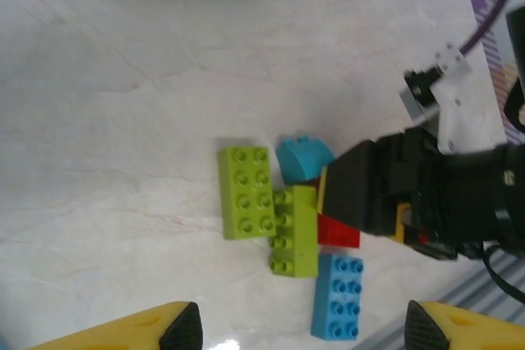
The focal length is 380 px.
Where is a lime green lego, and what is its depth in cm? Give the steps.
Position in the image: (247, 202)
Opposite edges: (243, 147), (250, 237)
Size in pixels = sqrt((250 - 243)^2 + (237 - 147)^2) = 90 px
Real size: about 6.1 cm
Depth = focal length * real size / size in pixels = 380 * 6.1 / 90 = 25.8 cm
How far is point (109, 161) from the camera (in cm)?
22.9
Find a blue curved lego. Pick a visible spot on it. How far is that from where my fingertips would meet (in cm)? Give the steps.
Where the fingertips would meet: pixel (303, 322), depth: about 9.3 cm
Blue curved lego: pixel (304, 155), depth: about 27.6 cm
Ahead = object depth - fingertip depth = 27.6 - 9.3 = 18.3 cm
Right of the fingertips: about 0.2 cm
Down from the fingertips: about -5.3 cm
Distance = sqrt(ahead^2 + right^2 + down^2) = sqrt(18.3^2 + 0.2^2 + (-5.3)^2) = 19.1 cm
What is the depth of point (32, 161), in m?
0.207
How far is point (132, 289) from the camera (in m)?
0.226
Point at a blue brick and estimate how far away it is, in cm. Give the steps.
Position in the image: (337, 312)
Opposite edges: (334, 339), (340, 255)
Size in pixels = sqrt((340 - 334)^2 + (339 - 255)^2) = 84 px
Real size: about 6.2 cm
Depth = focal length * real size / size in pixels = 380 * 6.2 / 84 = 28.0 cm
